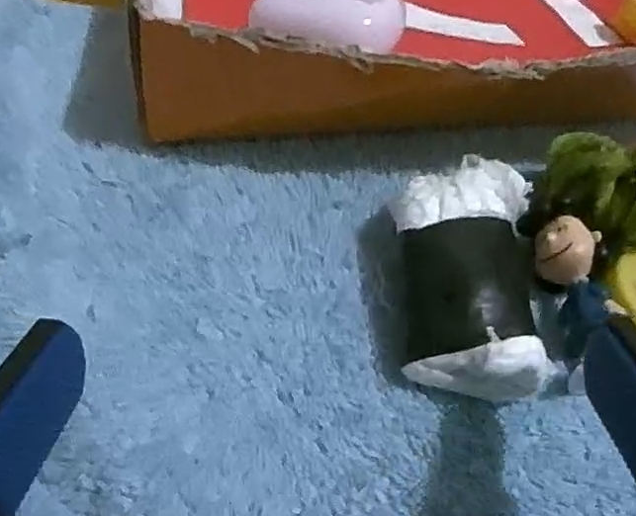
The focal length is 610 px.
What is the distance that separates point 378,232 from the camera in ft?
0.55

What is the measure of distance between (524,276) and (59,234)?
0.12m

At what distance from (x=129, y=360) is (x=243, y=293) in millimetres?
34

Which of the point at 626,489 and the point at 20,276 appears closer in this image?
the point at 626,489

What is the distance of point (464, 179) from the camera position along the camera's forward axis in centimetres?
15.2

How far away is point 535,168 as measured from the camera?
0.613 feet

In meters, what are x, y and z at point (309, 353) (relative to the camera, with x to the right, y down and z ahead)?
(-0.002, 0.023, 0.143)

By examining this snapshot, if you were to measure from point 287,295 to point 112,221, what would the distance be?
0.05m

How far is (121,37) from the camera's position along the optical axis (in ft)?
0.69

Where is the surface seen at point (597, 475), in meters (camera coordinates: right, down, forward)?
(0.065, 0.054, 0.127)

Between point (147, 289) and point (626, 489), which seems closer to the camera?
point (626, 489)

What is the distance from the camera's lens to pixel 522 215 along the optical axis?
15.6 centimetres

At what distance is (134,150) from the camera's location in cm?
17.7

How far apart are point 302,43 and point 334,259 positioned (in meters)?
0.06

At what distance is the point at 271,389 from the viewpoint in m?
0.14

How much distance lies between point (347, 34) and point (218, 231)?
0.240ft

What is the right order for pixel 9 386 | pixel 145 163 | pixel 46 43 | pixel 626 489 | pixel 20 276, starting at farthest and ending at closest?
pixel 46 43 → pixel 145 163 → pixel 20 276 → pixel 626 489 → pixel 9 386

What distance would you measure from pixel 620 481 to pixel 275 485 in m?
0.08

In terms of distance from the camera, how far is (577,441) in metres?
0.13

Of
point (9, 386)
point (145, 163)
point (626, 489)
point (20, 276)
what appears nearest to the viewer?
point (9, 386)

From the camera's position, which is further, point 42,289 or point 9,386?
point 42,289

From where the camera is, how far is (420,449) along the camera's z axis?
13.0 cm

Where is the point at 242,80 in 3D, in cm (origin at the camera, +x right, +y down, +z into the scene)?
(-2.0, -4.7, 15.6)
